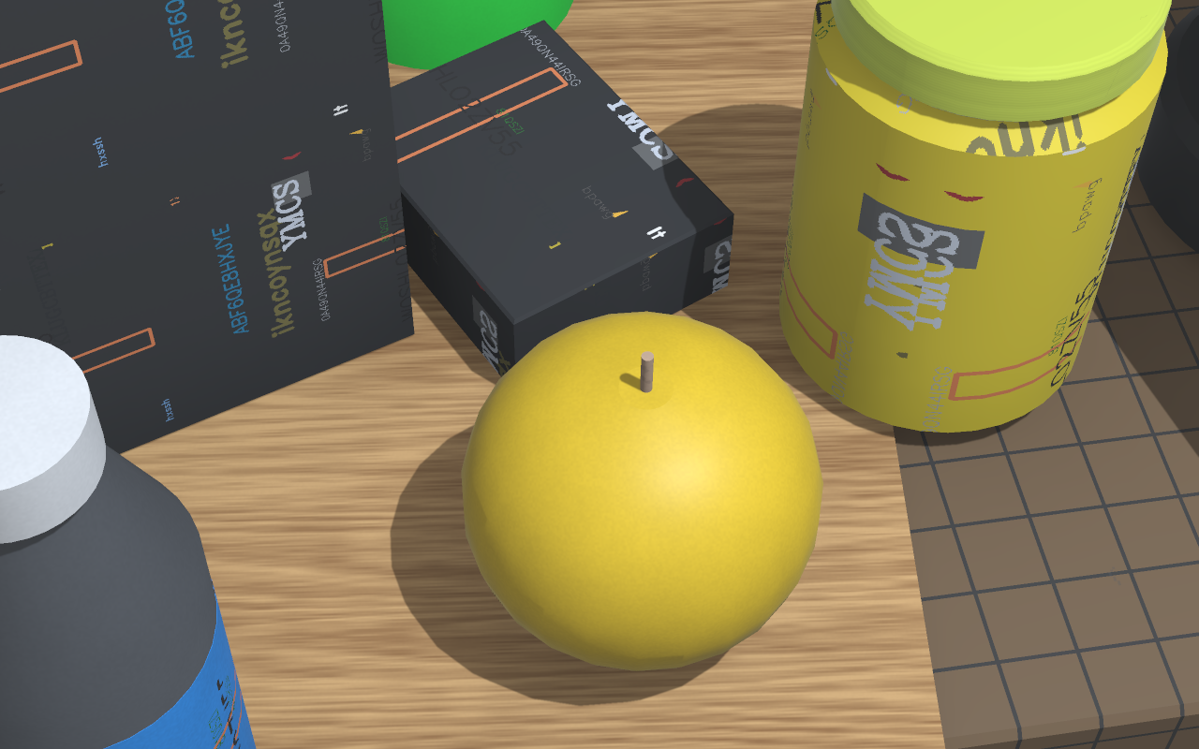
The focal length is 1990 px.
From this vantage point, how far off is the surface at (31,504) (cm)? Around 29.4 cm
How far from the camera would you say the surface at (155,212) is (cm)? Around 42.9 cm
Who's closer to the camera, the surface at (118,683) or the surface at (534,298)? The surface at (118,683)
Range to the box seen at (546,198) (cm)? Around 49.6 cm
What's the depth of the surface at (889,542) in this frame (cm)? Around 46.7 cm
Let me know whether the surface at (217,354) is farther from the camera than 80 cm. No
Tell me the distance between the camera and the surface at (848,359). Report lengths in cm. Around 47.2 cm
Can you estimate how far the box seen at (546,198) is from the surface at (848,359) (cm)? Around 8.6 cm
